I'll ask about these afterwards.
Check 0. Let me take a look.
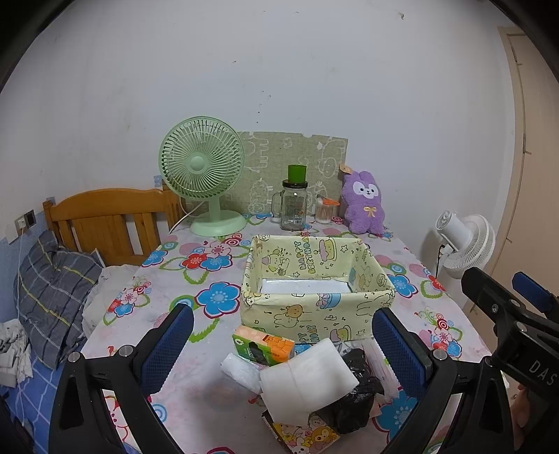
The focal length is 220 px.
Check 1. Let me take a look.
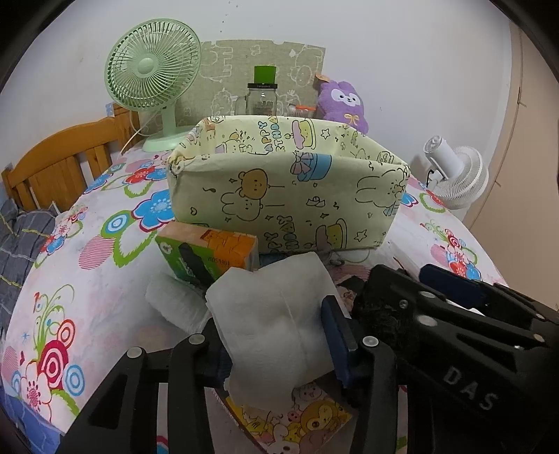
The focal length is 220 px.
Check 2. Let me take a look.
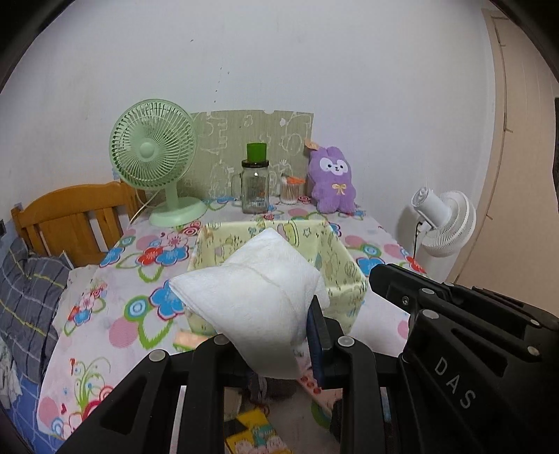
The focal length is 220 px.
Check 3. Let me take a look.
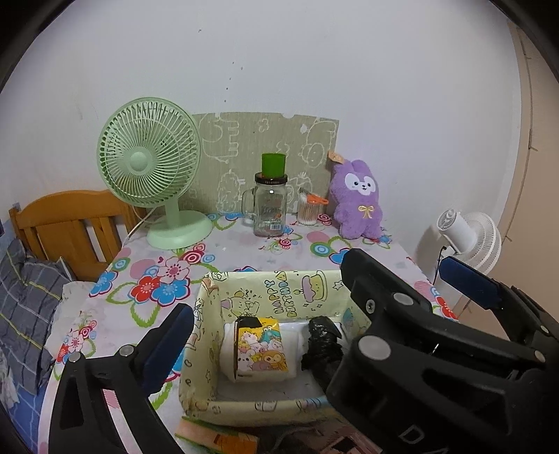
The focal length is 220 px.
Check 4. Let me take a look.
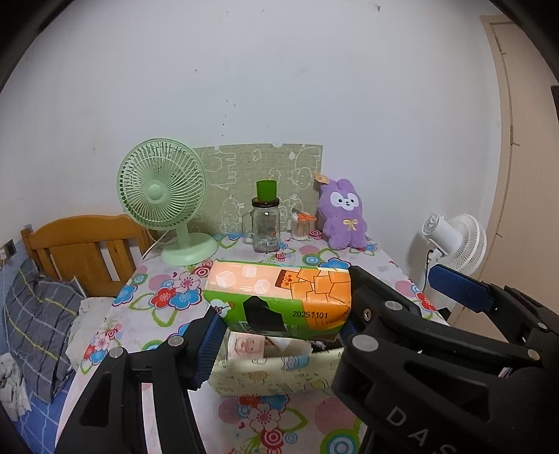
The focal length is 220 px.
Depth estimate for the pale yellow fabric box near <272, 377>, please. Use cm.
Around 20.0 centimeters.
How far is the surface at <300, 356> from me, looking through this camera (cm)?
Depth: 19.4 centimeters.
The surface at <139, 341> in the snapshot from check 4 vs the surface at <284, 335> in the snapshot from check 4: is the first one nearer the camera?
No.
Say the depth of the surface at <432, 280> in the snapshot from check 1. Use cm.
The camera is 13.2 centimeters from the surface at <432, 280> in the snapshot from check 1.
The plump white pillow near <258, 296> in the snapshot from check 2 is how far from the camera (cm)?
About 9.1 centimeters.
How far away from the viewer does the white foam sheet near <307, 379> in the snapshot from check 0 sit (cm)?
17.7 centimeters from the camera.
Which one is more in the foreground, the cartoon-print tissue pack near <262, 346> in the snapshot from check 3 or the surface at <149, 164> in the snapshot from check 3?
Looks like the cartoon-print tissue pack near <262, 346> in the snapshot from check 3.
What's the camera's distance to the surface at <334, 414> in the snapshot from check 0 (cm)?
About 16.8 centimeters.
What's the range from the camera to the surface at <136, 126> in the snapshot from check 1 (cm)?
Around 46.9 centimeters.
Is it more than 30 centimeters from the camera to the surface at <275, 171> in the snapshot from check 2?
Yes.
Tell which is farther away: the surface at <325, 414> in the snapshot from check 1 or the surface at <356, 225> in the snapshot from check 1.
The surface at <356, 225> in the snapshot from check 1 is farther.
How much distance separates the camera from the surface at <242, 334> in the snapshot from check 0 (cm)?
Around 23.5 centimeters.
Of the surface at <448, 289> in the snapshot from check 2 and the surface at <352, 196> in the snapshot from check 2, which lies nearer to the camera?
The surface at <448, 289> in the snapshot from check 2 is closer.
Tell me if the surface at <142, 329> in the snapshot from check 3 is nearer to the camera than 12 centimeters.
No.
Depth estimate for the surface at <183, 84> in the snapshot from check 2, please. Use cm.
It's 45.8 centimeters away.
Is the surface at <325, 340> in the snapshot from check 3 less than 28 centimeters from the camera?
Yes.
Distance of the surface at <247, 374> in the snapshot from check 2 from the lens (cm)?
6.9 centimeters from the camera.
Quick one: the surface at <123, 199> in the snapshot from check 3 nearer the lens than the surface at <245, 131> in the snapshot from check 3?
Yes.
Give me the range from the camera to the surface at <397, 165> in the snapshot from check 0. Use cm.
Around 68.0 centimeters.
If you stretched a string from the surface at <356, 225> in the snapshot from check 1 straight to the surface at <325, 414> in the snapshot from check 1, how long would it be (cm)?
Best guess: 15.2 centimeters.
